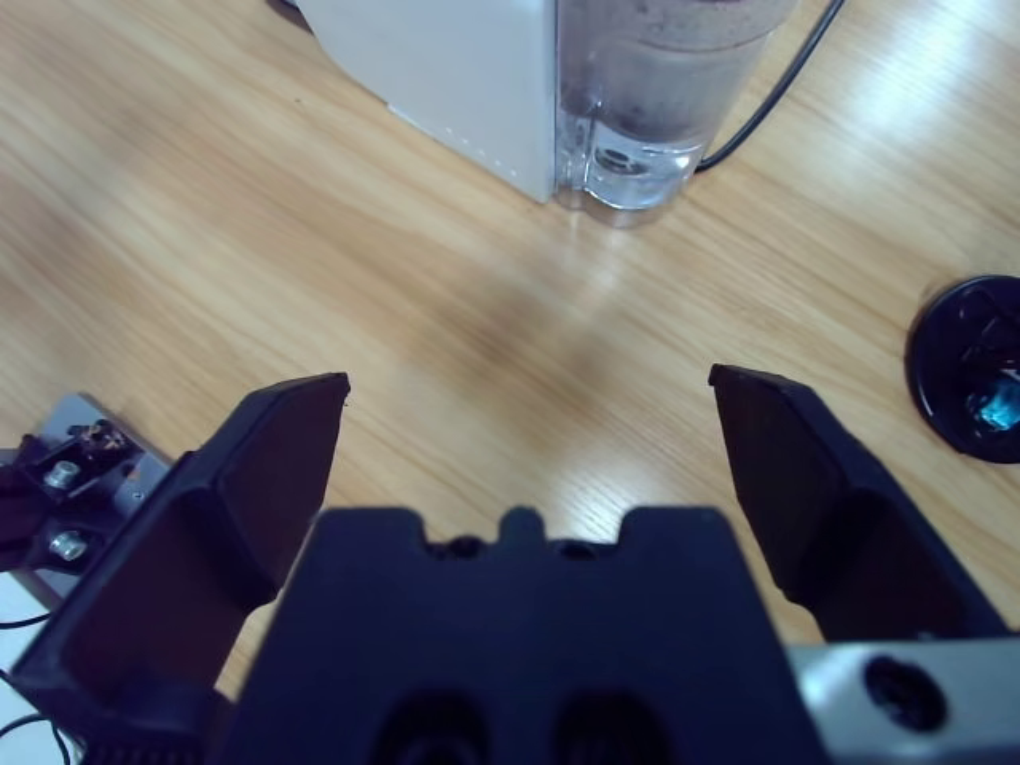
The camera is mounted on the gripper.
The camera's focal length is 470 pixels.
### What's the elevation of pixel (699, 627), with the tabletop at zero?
24.4 centimetres.

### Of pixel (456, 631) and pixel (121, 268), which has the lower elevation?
Pixel (121, 268).

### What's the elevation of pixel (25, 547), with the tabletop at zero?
5.4 centimetres.

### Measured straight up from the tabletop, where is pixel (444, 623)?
24.5 centimetres.

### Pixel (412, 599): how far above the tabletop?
24.3 centimetres.

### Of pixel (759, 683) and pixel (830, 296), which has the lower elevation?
Pixel (830, 296).

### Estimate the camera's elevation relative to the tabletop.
29.2 centimetres.

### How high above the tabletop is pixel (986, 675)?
24.4 centimetres.

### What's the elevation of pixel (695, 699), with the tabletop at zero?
25.0 centimetres.

